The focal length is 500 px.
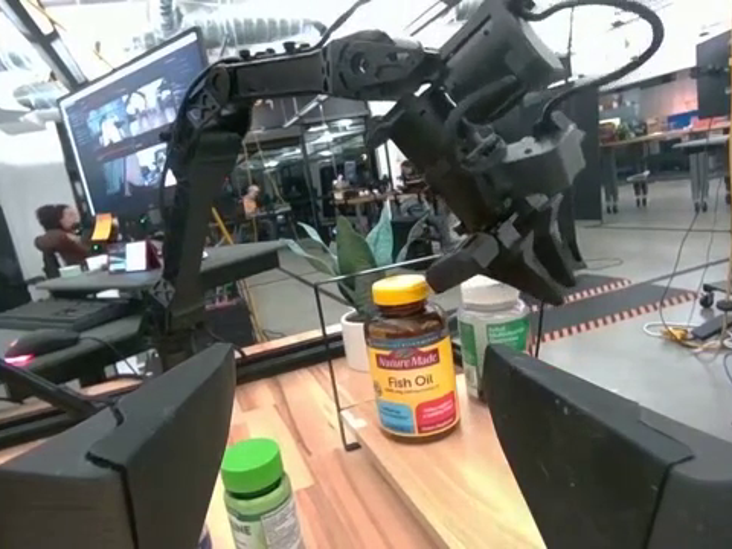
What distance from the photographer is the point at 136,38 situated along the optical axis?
3.843 m

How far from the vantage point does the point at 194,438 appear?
0.077 metres

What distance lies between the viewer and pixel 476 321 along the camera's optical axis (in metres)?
0.460

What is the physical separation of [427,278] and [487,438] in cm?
14.3

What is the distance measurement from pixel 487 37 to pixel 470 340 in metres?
0.254

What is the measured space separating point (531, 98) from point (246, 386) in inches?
21.69

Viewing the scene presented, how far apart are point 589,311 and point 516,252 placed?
3.138 metres

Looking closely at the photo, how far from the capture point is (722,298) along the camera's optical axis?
296.6 centimetres

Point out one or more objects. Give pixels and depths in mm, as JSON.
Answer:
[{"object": "white bottle", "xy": [478, 327], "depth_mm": 459}]

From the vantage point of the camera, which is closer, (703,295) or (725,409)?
(725,409)

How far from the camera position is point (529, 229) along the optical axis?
1.382 feet

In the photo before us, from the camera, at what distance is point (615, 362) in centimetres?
250.2

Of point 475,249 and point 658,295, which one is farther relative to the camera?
point 658,295

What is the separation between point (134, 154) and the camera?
1205mm

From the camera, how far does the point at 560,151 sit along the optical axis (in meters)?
0.369

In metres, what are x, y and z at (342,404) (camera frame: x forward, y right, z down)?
(0.625, -0.031, 0.165)

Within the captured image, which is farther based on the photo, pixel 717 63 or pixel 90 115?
pixel 717 63

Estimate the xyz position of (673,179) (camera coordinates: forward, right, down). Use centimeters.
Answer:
(466.5, 271.6, -84.6)
